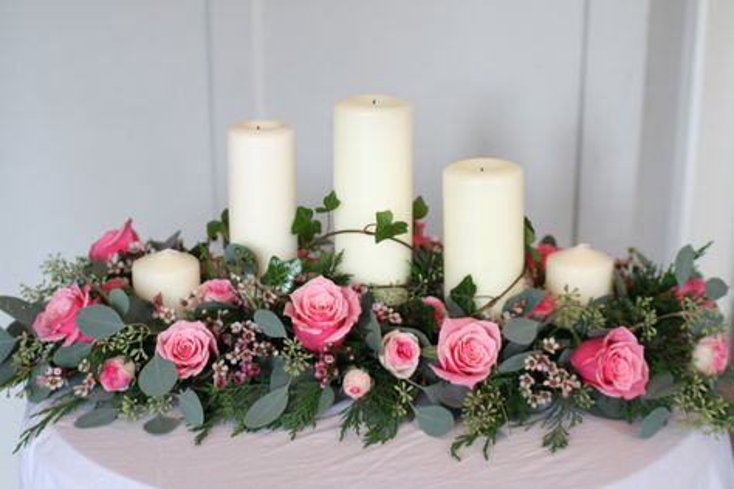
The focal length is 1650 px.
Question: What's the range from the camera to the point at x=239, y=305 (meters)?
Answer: 1.47 m.

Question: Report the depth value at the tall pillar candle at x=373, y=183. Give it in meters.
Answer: 1.48 m.

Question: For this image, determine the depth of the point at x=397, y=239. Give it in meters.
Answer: 1.50 m.

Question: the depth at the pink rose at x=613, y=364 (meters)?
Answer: 1.38 m.

